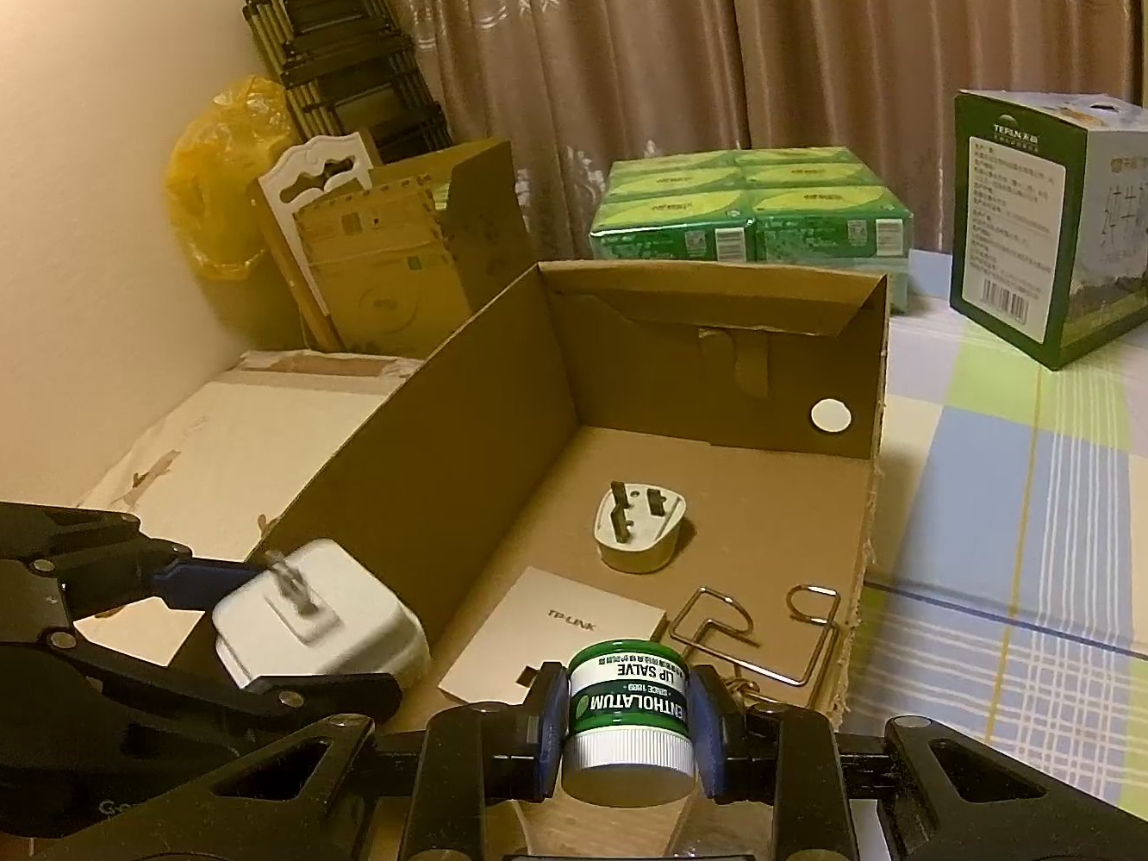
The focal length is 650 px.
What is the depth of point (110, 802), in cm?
8.5
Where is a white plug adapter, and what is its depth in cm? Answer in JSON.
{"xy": [636, 518], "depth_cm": 35.2}
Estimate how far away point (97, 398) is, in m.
1.082
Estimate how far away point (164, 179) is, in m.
1.041
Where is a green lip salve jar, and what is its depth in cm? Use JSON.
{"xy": [627, 756], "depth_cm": 11.4}
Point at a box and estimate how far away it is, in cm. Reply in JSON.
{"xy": [683, 378], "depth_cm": 38.9}
